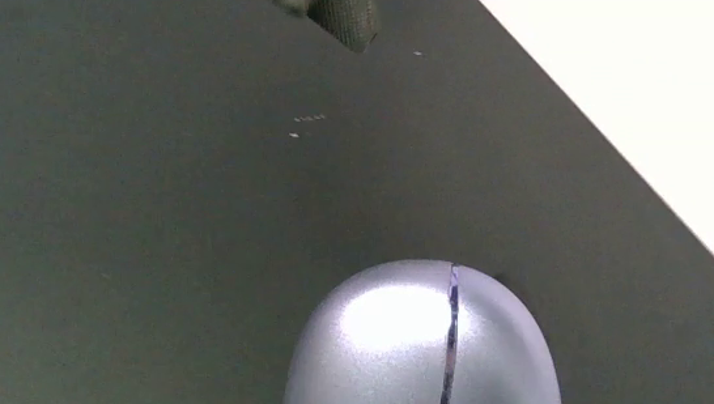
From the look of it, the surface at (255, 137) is 49.3 centimeters from the camera.
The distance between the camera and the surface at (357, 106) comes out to 56.1 centimeters.
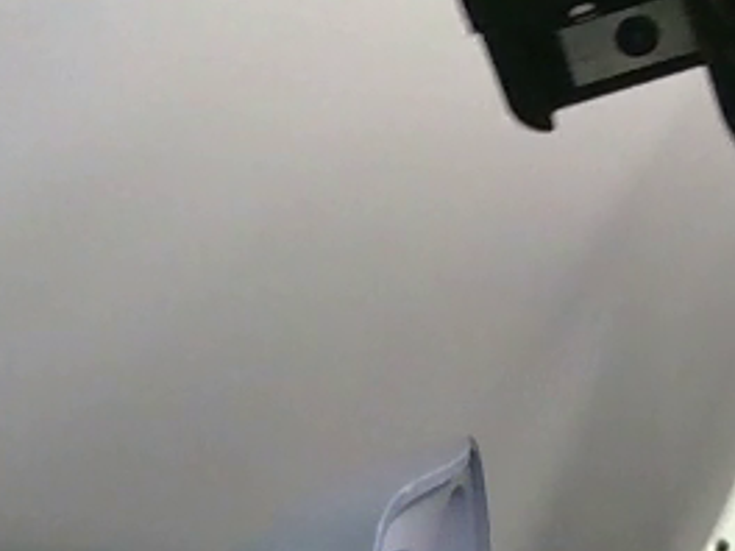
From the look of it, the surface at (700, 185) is 66.8 centimeters from the camera.
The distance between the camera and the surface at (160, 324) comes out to 73.9 centimeters.
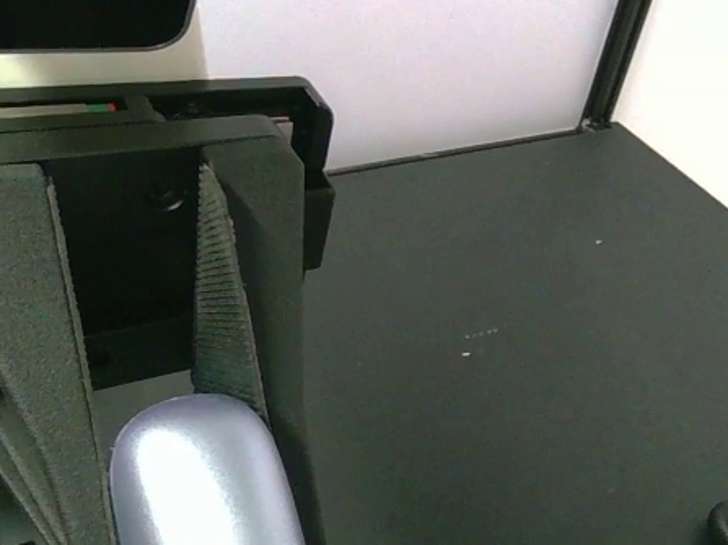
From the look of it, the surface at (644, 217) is 75.3 centimeters from the camera.
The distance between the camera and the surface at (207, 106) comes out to 15.5 centimeters.
